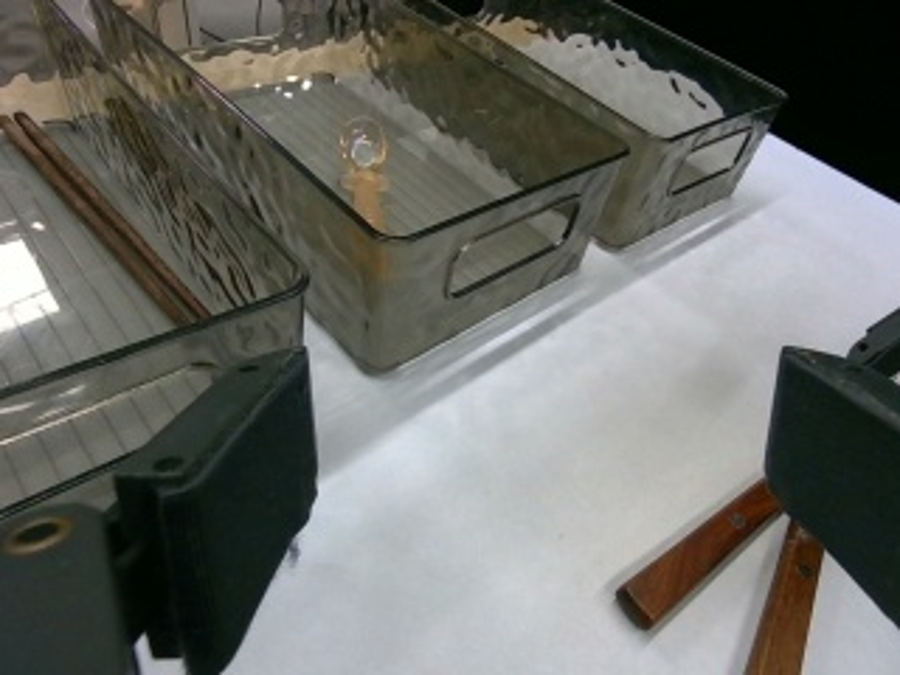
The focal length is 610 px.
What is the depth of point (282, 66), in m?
0.421
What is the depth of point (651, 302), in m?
0.344
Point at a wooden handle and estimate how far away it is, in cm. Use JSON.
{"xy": [783, 631], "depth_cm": 21.2}
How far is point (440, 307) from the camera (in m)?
0.262
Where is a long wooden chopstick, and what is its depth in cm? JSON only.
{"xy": [116, 232], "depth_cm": 28.7}
